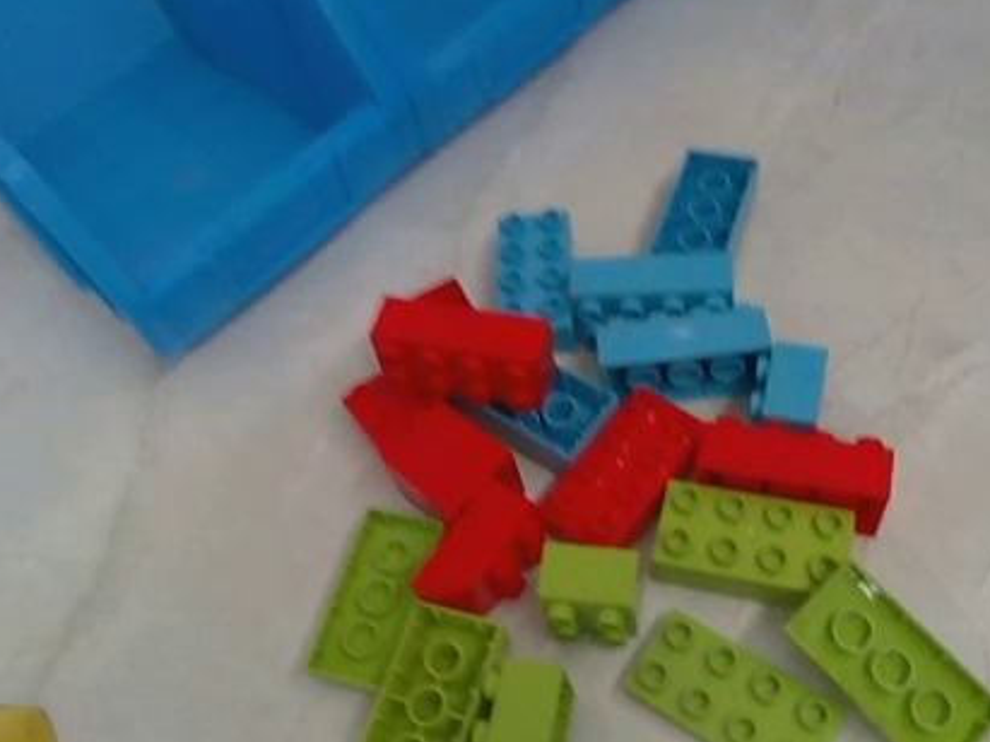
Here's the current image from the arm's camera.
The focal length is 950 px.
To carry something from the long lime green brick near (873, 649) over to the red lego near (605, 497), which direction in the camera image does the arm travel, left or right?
left
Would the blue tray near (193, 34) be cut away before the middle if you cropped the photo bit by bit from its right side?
no
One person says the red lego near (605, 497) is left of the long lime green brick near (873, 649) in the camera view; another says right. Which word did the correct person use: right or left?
left
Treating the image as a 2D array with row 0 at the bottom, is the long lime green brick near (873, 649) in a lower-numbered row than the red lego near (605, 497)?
yes
